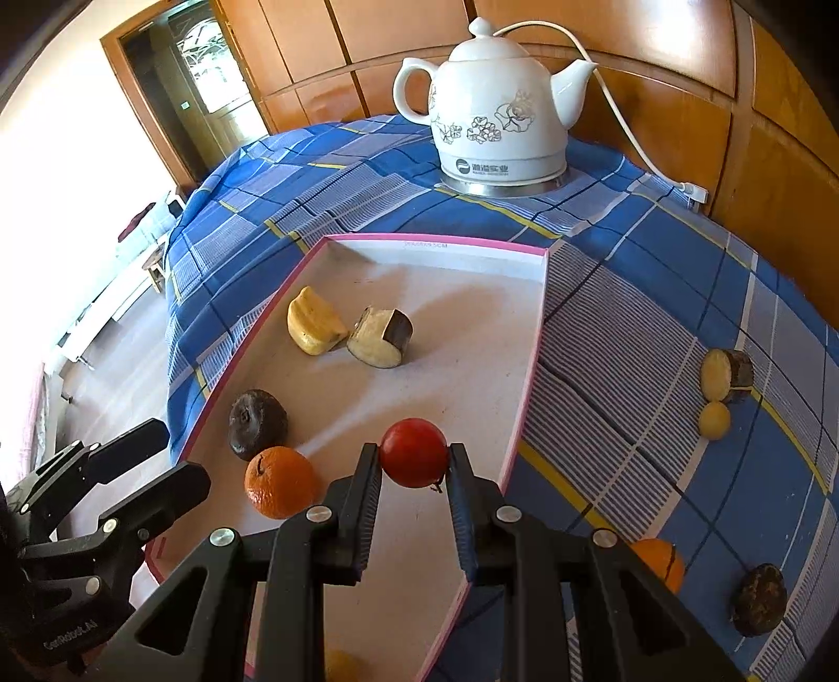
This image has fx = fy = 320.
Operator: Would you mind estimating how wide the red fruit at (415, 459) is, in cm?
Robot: Approx. 2.5 centimetres
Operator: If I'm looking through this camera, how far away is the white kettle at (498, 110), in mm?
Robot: Approx. 214 millimetres
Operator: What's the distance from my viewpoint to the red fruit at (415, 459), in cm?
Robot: Approx. 10.8 centimetres
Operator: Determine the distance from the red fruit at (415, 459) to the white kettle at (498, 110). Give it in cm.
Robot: Approx. 29.2 centimetres
